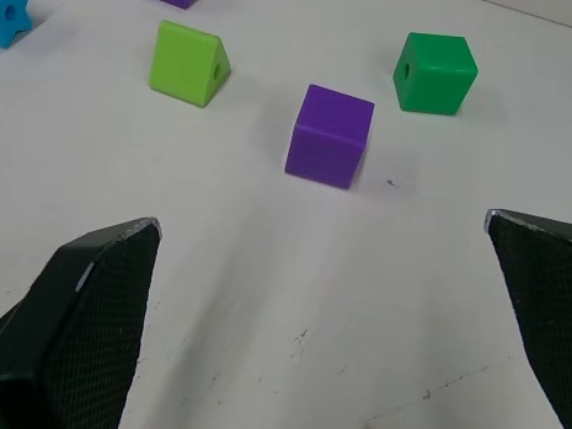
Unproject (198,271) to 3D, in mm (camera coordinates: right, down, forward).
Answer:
(-32, 21, 177)

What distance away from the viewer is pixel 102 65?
0.779 ft

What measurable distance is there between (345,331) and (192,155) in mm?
99

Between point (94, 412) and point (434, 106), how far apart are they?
0.217 meters

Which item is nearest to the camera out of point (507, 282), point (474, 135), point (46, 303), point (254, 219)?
point (46, 303)

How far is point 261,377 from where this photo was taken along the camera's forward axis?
0.157m

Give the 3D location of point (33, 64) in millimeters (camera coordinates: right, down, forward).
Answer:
(-125, -74, 231)

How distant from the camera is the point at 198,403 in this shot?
0.149m

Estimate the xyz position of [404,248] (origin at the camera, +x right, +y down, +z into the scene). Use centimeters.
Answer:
(4.7, 1.4, 19.5)

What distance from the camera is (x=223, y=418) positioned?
0.148 meters

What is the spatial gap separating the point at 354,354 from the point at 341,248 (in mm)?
43

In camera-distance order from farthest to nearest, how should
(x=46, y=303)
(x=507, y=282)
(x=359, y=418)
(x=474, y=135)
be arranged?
1. (x=474, y=135)
2. (x=359, y=418)
3. (x=507, y=282)
4. (x=46, y=303)

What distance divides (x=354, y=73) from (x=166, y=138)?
0.368 ft

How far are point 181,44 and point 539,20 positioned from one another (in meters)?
0.260

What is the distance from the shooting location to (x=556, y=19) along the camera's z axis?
333 mm

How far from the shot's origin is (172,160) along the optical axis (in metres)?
0.207

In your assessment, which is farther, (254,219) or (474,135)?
(474,135)

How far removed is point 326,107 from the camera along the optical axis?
7.53 inches

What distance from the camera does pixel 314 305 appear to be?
0.175m

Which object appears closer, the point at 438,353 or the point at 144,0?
the point at 438,353

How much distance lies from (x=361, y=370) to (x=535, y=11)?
30.2 cm

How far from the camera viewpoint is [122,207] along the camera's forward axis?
189 mm

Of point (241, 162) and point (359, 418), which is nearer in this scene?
point (359, 418)
